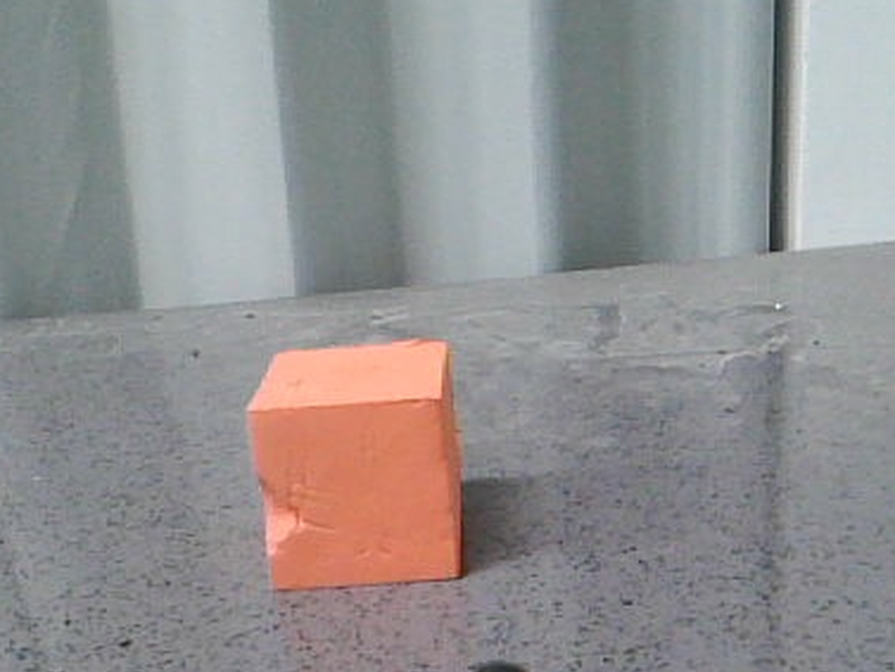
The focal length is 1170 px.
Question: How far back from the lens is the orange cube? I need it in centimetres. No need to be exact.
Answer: approx. 35 cm

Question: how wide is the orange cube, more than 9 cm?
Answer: no

